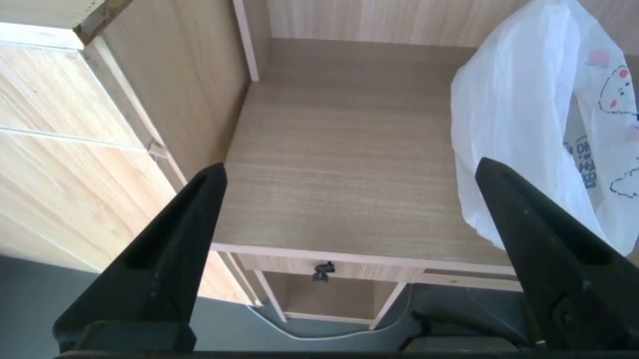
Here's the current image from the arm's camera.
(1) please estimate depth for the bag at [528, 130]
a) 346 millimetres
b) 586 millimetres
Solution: a)
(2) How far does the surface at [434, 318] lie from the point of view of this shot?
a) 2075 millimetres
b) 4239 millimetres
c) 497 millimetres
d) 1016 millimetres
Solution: d)
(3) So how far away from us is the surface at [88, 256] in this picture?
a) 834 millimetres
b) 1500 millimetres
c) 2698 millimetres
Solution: a)
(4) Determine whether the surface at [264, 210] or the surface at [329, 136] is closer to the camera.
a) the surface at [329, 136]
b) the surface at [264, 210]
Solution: b)
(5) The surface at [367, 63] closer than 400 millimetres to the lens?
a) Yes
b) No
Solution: b)
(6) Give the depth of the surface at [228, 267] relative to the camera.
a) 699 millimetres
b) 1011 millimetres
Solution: a)
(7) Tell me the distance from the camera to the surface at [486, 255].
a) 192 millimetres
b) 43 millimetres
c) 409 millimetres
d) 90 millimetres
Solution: c)
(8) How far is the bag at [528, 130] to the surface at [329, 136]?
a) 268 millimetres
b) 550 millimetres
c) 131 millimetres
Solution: a)
